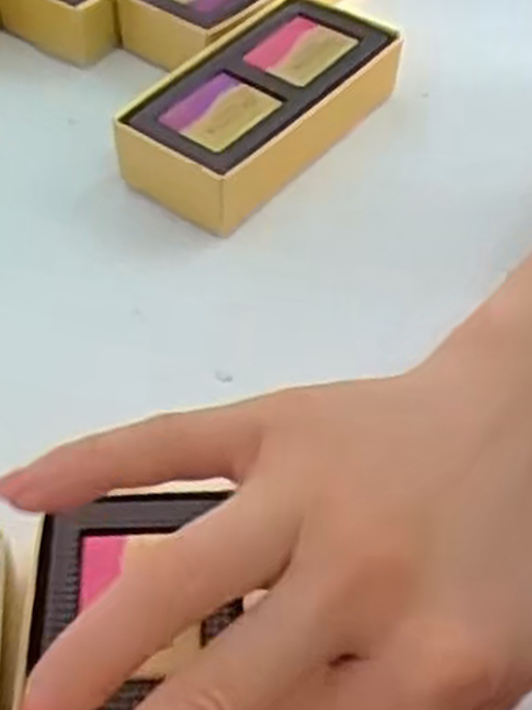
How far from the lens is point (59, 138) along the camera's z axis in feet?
1.423

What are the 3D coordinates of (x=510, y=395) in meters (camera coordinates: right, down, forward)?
(0.058, 0.009, 0.256)

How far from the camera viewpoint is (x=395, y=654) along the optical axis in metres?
0.219

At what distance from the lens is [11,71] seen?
1.491 feet

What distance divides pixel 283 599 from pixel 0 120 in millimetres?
287

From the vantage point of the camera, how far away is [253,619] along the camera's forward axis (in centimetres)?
21.6

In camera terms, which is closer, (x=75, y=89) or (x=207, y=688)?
(x=207, y=688)

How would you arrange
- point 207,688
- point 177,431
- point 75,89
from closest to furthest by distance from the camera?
point 207,688, point 177,431, point 75,89

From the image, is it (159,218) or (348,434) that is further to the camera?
(159,218)

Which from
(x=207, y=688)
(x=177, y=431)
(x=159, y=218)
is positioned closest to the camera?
(x=207, y=688)

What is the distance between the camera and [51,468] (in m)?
0.232

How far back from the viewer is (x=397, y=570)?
0.722 feet

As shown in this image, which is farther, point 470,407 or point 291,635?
point 470,407

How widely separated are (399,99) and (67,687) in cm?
30.4

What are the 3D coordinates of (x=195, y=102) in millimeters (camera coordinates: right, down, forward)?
(-28, -99, 402)

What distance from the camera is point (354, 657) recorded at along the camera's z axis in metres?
0.229

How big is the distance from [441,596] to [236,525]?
0.145 ft

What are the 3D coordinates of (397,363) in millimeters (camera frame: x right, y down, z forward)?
(46, 3, 370)

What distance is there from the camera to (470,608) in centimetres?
22.1

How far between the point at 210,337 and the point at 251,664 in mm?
165

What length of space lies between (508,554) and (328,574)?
40 mm

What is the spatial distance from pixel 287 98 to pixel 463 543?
0.753ft

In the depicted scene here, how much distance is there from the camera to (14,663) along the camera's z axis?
0.256 metres
